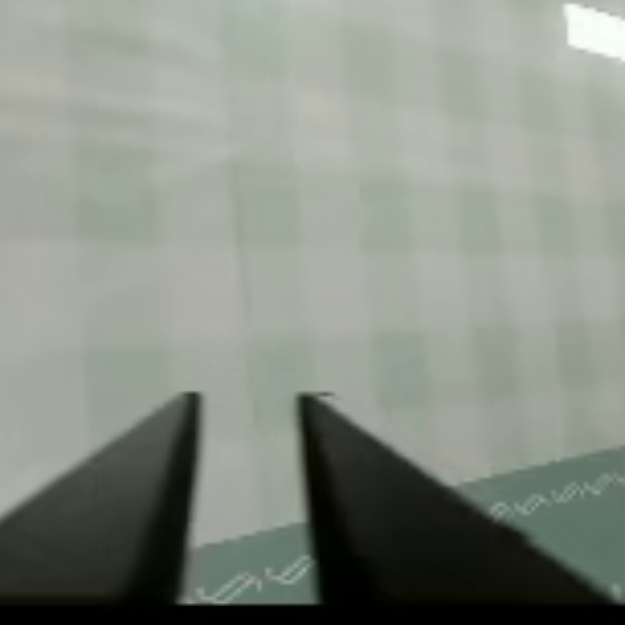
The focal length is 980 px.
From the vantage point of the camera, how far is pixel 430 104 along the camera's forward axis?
52.3 cm

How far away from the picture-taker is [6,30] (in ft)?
1.14

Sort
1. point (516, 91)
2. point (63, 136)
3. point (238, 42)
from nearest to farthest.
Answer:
point (63, 136) → point (238, 42) → point (516, 91)

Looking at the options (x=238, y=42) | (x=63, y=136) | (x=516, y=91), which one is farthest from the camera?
(x=516, y=91)

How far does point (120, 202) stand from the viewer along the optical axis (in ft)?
1.23

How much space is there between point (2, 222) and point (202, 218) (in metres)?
0.09

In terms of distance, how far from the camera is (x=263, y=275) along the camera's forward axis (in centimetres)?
42.2

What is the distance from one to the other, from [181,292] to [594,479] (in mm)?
298

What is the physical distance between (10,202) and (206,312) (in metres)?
0.09

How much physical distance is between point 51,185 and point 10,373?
7.1 centimetres

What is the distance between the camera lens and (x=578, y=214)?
0.61 metres

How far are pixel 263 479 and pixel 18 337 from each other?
4.79 inches

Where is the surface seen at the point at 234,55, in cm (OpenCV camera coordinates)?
(-3.4, -11.3, 42.7)

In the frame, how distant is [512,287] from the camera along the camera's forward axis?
1.802 ft

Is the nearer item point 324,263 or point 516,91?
point 324,263

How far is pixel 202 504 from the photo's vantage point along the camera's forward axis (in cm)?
38.2

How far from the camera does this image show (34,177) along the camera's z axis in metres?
0.35

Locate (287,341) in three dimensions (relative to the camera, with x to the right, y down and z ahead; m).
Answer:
(-0.011, 0.012, 0.426)

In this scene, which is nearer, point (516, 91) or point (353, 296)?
point (353, 296)

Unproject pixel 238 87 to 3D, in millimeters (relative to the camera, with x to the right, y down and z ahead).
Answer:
(-32, -99, 427)

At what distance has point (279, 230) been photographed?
43.2 centimetres

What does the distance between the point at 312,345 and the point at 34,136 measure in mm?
153

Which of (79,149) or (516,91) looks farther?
(516,91)
